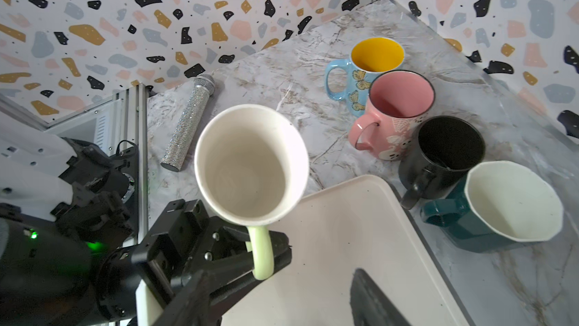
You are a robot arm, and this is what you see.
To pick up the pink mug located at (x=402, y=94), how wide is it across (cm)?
7.4

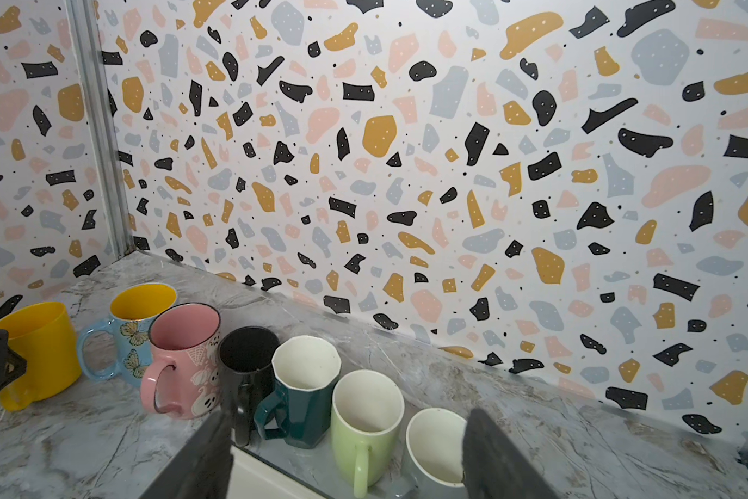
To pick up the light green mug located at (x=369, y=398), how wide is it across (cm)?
7.0

